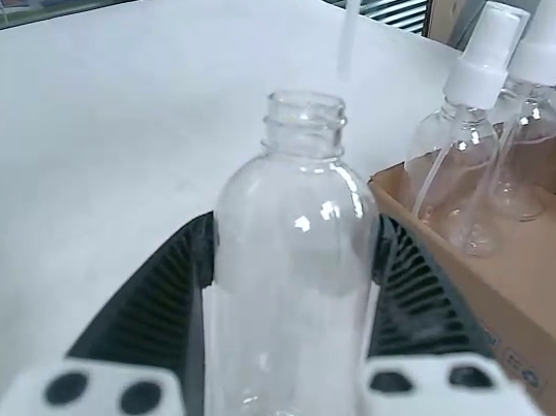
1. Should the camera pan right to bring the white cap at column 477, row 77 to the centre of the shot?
Yes.
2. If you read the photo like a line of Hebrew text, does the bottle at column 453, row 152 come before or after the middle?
Before.
